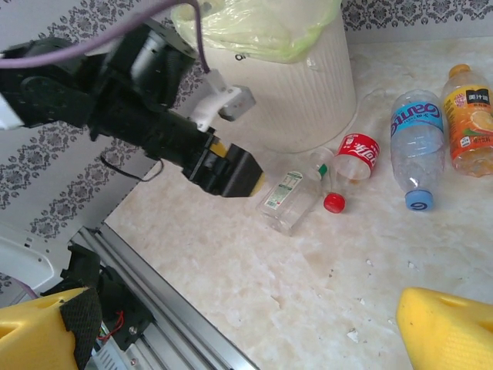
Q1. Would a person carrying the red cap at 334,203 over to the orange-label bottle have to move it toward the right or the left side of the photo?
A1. right

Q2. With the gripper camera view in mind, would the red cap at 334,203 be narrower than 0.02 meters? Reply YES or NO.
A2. NO

